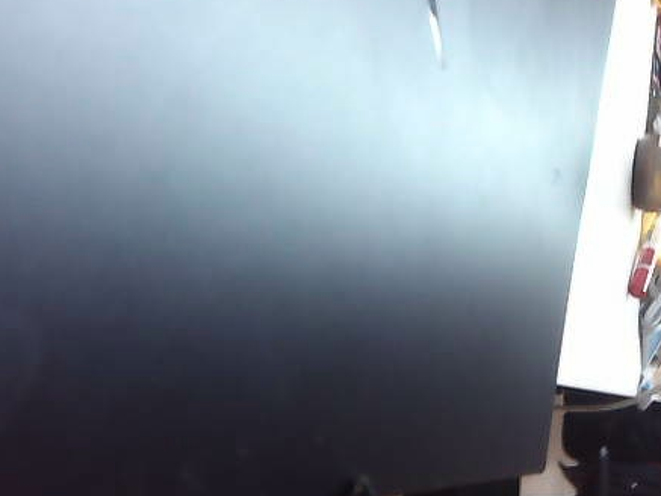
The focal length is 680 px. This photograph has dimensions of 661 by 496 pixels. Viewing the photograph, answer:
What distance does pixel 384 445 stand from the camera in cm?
14.7

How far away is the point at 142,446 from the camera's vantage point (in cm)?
10.1

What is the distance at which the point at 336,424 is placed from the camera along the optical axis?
0.133 m

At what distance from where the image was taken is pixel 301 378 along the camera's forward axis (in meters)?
0.123

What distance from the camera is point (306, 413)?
0.125m
